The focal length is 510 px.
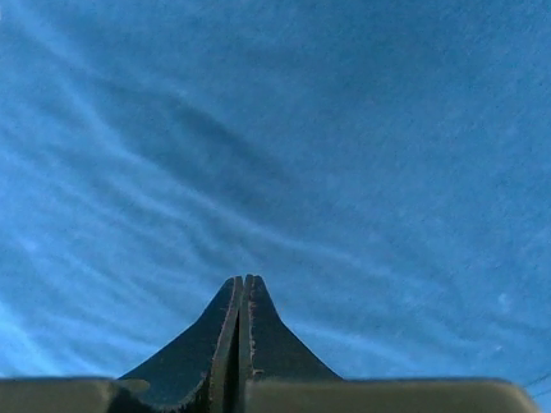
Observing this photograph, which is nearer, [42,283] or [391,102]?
[391,102]

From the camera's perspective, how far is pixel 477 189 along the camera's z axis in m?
0.16

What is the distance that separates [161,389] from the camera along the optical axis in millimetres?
72

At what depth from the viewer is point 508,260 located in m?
0.17

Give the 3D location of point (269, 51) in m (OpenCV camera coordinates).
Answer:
(-0.002, -0.044, 0.146)

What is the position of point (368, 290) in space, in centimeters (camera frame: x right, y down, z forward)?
(3.4, 3.1, 18.7)

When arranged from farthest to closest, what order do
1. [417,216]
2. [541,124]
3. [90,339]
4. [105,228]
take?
[90,339], [105,228], [417,216], [541,124]

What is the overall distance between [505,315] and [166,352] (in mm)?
137

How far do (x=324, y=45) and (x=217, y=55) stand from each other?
3.1cm

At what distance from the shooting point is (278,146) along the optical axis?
16.2 cm

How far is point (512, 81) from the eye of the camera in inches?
5.42

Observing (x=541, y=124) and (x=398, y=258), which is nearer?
(x=541, y=124)

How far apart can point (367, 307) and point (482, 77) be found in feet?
0.30

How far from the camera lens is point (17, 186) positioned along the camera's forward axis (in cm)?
19.1

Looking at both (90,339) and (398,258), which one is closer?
(398,258)

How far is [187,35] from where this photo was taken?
0.483 feet

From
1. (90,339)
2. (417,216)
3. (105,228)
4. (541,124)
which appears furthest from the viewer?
(90,339)

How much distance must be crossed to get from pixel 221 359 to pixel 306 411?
0.06 meters

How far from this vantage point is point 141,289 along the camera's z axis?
21.1 centimetres

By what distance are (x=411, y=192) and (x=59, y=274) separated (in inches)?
5.96

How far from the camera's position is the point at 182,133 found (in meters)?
0.17

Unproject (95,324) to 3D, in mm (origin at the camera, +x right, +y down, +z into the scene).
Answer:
(-83, 54, 228)

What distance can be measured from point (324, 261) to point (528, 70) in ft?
0.29
